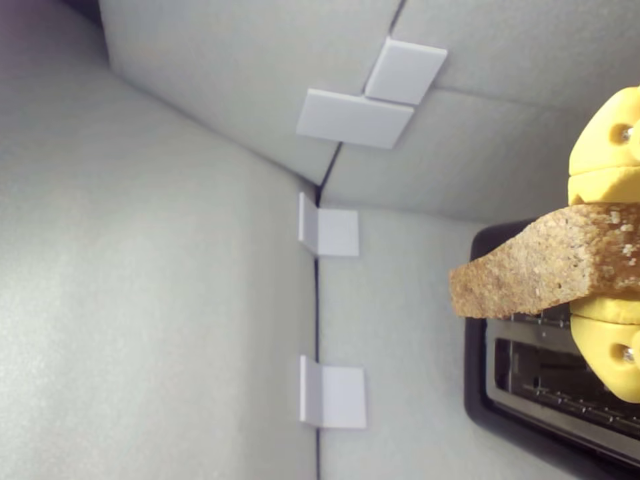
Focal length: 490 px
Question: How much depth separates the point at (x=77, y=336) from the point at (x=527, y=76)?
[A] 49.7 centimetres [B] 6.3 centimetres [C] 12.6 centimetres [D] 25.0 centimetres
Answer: C

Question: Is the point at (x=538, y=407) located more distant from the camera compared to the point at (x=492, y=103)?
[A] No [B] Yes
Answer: A

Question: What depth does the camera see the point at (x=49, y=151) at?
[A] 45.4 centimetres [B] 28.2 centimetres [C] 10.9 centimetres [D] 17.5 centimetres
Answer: A

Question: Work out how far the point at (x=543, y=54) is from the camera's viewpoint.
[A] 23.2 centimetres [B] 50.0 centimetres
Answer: B

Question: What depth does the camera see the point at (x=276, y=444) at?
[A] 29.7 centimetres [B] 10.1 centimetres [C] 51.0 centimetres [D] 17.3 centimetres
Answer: C

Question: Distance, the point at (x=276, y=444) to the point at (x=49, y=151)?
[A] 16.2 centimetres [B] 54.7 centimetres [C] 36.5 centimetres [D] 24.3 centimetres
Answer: C

